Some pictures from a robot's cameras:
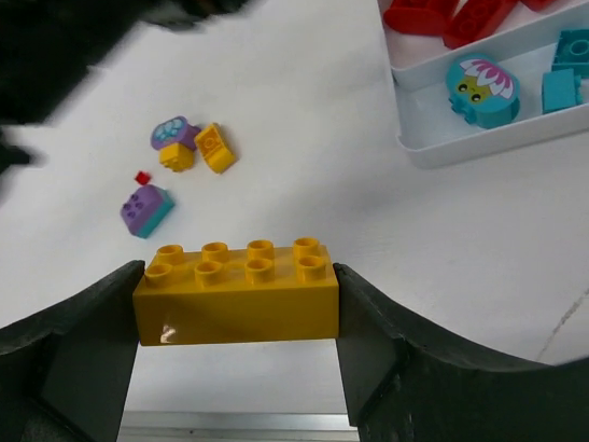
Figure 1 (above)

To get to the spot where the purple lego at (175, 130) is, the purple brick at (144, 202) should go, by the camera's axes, 36 millimetres to the right, 90 millimetres up and 14 millimetres forward.
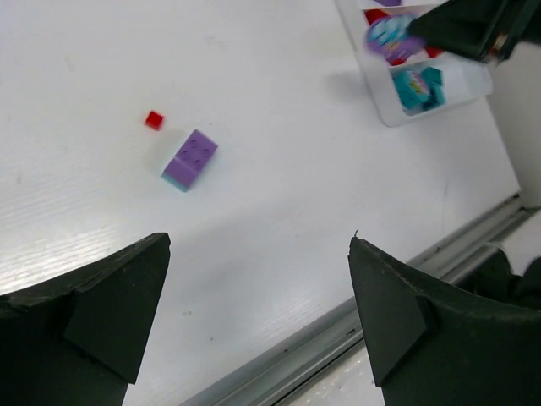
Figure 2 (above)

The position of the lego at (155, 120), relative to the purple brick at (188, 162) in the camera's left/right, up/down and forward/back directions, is 43 millimetres to the left, 50 millimetres up and 21 millimetres forward.
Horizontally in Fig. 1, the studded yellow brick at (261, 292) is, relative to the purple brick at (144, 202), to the right.
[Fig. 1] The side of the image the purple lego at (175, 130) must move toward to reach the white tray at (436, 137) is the right.
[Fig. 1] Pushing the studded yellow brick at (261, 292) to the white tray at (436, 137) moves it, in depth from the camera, farther
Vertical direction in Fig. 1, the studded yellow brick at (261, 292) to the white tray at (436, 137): up.
